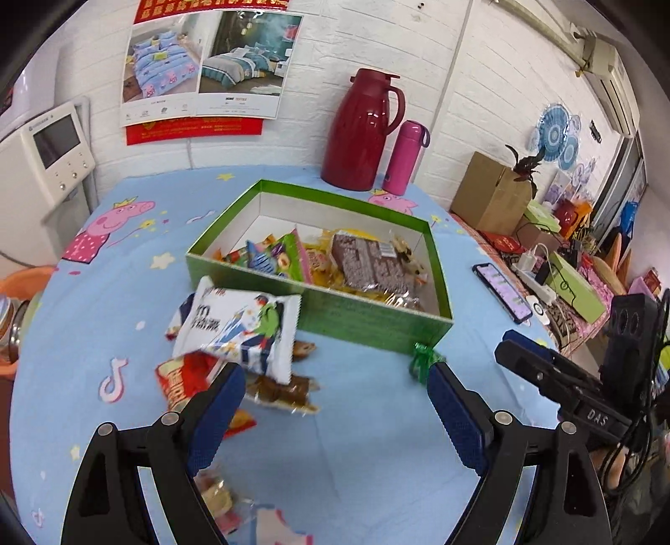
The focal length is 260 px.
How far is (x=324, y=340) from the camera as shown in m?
0.276

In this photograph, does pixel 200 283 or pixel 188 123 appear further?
pixel 188 123

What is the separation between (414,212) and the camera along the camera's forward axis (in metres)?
0.560

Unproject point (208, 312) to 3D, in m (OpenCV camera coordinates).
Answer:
(-0.100, 0.014, 0.185)

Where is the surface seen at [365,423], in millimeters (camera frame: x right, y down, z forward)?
(27, 120, 219)

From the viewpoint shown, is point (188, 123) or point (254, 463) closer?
point (254, 463)

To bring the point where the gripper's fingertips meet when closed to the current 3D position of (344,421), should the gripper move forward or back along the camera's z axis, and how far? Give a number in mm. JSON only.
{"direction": "forward", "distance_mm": 87}

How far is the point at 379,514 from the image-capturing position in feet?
0.520

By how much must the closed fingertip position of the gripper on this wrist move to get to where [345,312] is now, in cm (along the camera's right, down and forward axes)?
(0.9, -1.8, 11.5)

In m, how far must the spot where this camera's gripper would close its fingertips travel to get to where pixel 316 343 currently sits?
0.143

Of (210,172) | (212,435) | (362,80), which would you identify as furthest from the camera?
(210,172)

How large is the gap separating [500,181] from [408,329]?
2.338 feet

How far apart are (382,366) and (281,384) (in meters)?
0.117

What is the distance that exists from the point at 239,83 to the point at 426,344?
0.624 meters

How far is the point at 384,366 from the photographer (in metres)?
0.268

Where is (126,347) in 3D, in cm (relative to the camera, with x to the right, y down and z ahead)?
(-22.7, 5.7, 20.6)

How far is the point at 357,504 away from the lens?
164 mm

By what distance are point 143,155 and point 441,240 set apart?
747 mm

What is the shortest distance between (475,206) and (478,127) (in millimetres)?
283

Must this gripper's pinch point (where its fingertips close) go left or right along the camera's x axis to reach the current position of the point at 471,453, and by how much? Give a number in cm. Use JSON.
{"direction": "right", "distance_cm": 4.4}

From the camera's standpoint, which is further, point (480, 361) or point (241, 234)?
point (241, 234)

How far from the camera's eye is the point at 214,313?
0.186 metres

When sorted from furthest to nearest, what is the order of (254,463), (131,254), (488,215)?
(488,215), (131,254), (254,463)

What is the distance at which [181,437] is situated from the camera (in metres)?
0.060

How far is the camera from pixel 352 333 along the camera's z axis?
26.8cm

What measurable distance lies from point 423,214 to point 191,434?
0.603m

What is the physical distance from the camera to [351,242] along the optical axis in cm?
28.8
